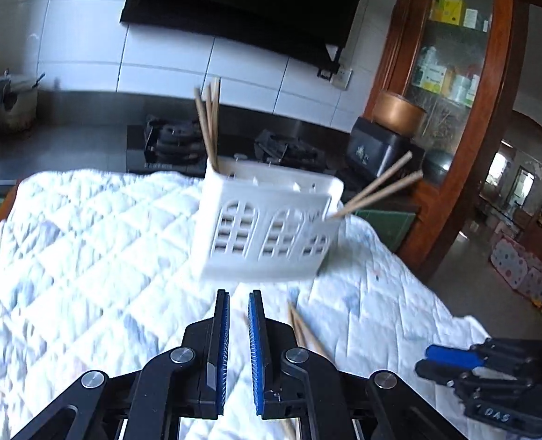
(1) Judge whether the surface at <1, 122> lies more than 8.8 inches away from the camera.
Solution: yes
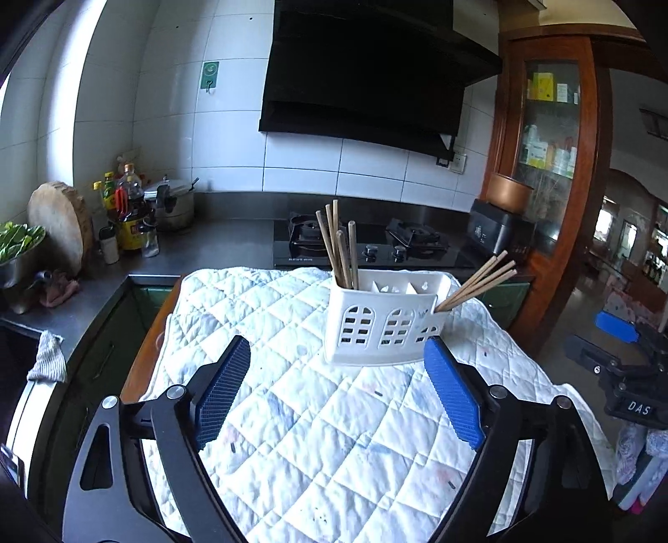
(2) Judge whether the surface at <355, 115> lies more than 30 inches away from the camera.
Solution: yes
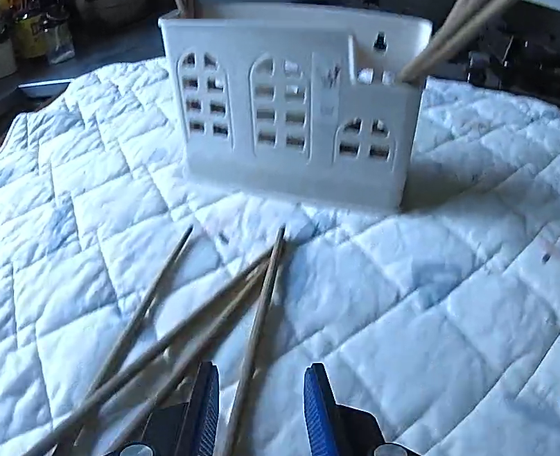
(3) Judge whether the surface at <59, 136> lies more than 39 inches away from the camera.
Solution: no
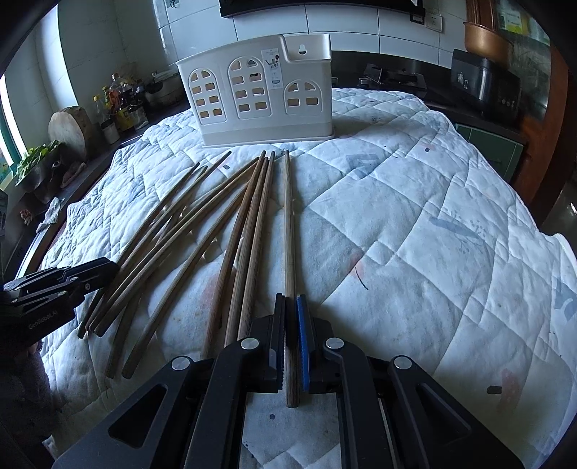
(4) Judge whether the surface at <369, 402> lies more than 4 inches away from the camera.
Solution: no
